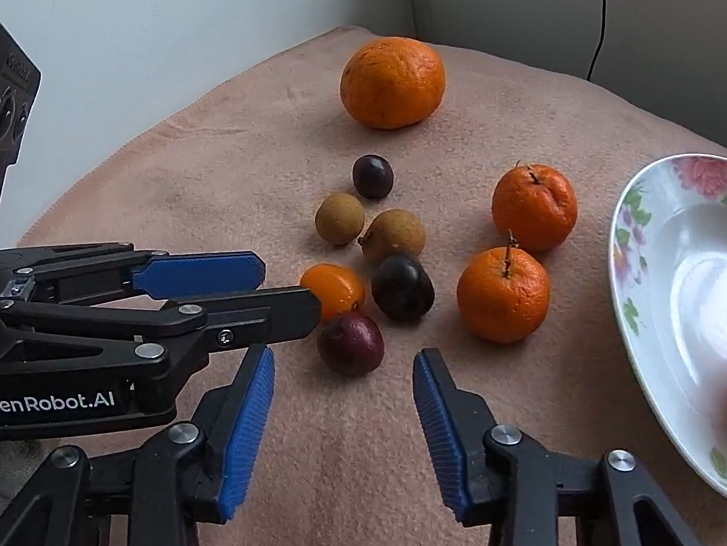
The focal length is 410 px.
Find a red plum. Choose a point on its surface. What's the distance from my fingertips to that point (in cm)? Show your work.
Where the fingertips would meet: pixel (342, 366), depth ≈ 12.9 cm
Red plum: pixel (350, 343), depth ≈ 14.6 cm
Forward = object depth - fingertip depth = 14.6 - 12.9 = 1.7 cm
Right of the fingertips ≈ 0.3 cm
Down from the fingertips ≈ -0.4 cm
Total distance = √(forward² + right² + down²) = √(1.7² + 0.3² + (-0.4)²) = 1.8 cm
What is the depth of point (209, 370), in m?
0.169
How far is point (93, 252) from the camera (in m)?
0.153
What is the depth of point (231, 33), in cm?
34.3
